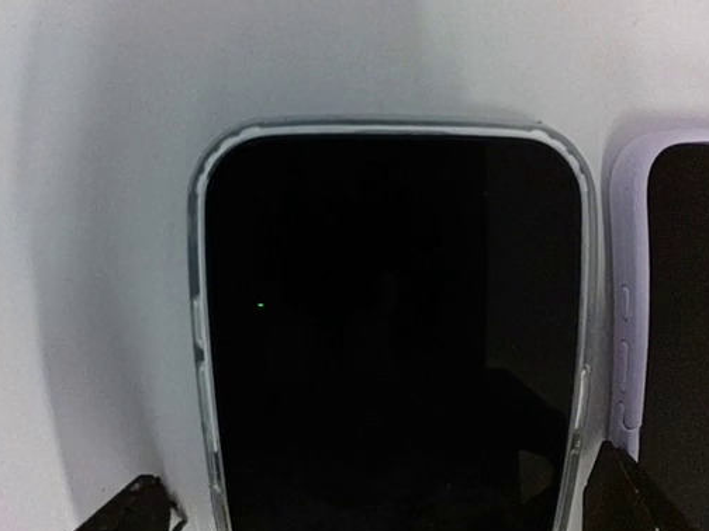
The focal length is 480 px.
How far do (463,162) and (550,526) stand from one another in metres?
0.085

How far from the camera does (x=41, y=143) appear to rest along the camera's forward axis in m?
0.090

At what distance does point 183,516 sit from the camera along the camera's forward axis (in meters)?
0.098

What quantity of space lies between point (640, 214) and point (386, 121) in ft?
0.186

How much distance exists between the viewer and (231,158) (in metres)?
0.086

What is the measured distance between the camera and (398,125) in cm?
9.1

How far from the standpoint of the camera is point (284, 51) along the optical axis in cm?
9.3

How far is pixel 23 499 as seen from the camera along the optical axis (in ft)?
0.310

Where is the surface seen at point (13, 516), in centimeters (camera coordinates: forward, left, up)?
(9.5, 9.1, -6.7)

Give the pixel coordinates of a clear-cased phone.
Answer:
(387, 343)

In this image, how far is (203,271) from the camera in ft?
0.290

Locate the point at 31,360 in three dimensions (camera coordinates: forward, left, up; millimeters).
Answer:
(93, 74, -22)

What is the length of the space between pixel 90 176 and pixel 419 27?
0.077m

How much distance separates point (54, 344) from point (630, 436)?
0.431 ft

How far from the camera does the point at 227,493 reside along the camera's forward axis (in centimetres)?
9.3
